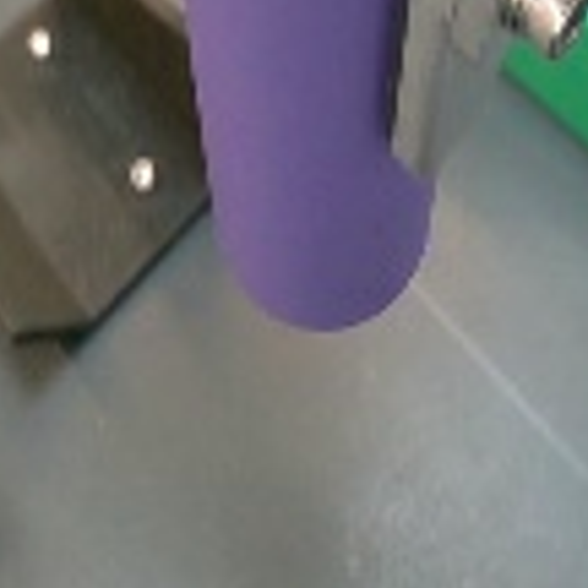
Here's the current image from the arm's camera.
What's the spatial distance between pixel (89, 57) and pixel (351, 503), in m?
Around 0.187 m
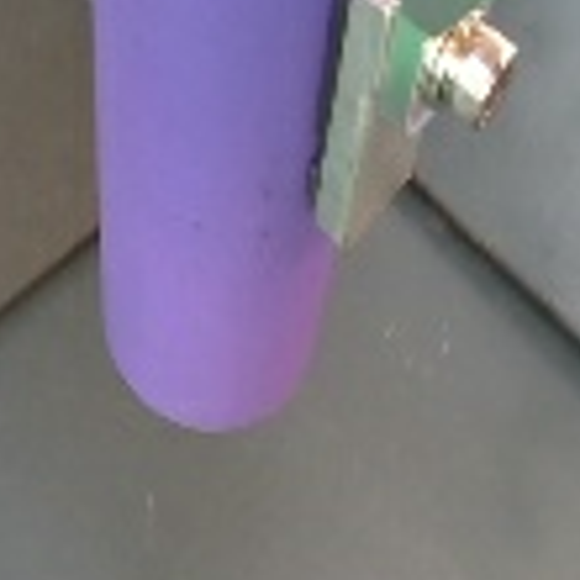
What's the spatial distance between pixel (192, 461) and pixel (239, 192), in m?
Around 0.199 m
